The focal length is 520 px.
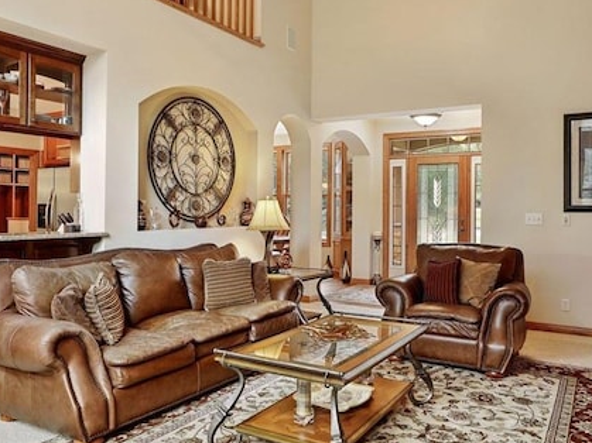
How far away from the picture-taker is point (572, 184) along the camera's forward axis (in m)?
5.23

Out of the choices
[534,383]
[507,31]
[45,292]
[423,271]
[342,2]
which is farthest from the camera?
[342,2]

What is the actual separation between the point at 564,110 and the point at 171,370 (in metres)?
4.52

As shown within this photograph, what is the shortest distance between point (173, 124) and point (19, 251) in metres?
1.92

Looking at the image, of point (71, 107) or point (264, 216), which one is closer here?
point (71, 107)

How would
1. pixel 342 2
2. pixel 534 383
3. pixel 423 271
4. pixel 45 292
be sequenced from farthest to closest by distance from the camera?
1. pixel 342 2
2. pixel 423 271
3. pixel 534 383
4. pixel 45 292

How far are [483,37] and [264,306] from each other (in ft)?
12.6

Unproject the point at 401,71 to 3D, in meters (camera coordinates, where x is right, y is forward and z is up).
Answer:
(1.25, 6.12, 1.78)

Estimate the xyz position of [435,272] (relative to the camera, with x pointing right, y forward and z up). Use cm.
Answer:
(119, 446, -44)

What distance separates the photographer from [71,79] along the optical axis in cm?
422

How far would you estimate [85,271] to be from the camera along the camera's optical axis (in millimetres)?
3487

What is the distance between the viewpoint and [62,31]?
3.83m

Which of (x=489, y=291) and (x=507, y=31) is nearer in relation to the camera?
(x=489, y=291)

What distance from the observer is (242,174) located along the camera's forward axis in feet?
19.6

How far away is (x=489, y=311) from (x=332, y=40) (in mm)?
4146

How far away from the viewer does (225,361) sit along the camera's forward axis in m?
2.67

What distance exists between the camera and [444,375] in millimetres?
3841

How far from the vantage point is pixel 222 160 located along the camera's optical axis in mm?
5664

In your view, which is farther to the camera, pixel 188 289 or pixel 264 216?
pixel 264 216

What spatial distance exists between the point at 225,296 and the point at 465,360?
189 cm

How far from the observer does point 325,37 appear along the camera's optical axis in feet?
21.8

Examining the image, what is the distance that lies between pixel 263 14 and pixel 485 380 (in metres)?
4.47

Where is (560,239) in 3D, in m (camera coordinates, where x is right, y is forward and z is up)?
(2.69, 5.33, -0.18)
